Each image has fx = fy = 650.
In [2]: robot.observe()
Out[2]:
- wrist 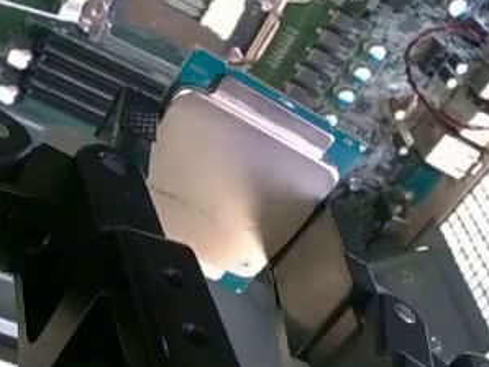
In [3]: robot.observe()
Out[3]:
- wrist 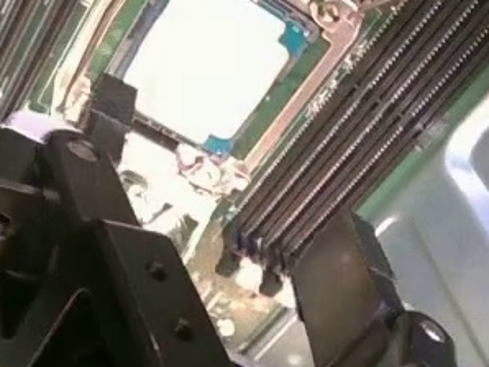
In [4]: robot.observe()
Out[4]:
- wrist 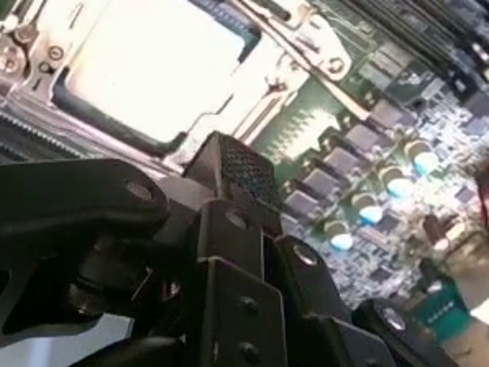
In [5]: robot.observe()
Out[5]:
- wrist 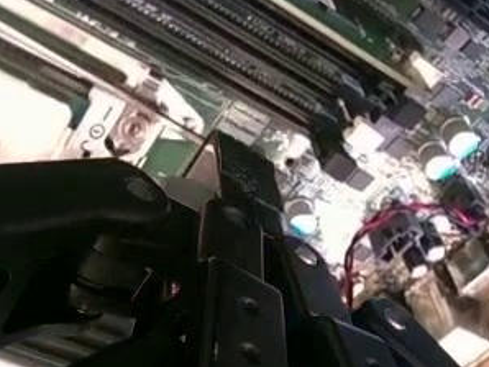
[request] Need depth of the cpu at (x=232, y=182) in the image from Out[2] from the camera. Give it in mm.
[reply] Approx. 144 millimeters.
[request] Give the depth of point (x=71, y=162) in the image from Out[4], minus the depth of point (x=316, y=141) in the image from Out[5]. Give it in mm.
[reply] -64 millimeters.
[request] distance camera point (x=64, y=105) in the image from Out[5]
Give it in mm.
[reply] Approx. 163 millimeters.
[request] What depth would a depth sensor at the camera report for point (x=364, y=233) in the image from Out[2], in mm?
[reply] Approx. 382 millimeters.
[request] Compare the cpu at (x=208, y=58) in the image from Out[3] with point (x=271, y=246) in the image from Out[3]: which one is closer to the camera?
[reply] The cpu at (x=208, y=58) in the image from Out[3].
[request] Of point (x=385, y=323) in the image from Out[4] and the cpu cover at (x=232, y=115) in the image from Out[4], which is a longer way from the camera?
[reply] The cpu cover at (x=232, y=115) in the image from Out[4].
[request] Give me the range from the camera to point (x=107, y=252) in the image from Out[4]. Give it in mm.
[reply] Approx. 108 millimeters.
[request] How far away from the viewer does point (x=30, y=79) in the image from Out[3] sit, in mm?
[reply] Approx. 209 millimeters.
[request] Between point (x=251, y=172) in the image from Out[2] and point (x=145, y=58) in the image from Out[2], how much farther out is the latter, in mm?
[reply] Approx. 175 millimeters.
